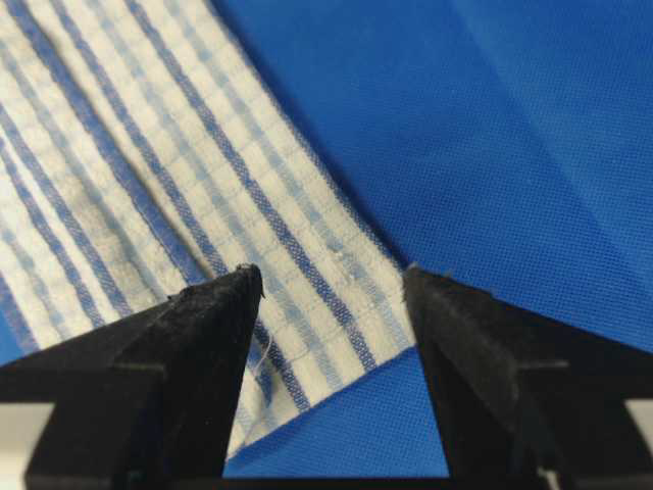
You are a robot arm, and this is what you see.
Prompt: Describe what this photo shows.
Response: A cream cloth with blue stripes lies on a plain blue fabric surface. Two black gripper fingers reach in from the lower left and lower right. A small pale patch shows at the bottom left and right edges of the view.

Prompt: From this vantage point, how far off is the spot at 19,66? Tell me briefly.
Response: It's roughly 278mm from the lens.

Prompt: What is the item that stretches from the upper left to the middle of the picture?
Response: A cream cloth with blue stripes

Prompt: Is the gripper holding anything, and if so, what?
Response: The gripper's fingers are open over the end of the striped cloth, and it doesn't appear to be gripping anything.

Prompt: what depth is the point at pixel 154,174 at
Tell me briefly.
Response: 261mm from the camera.

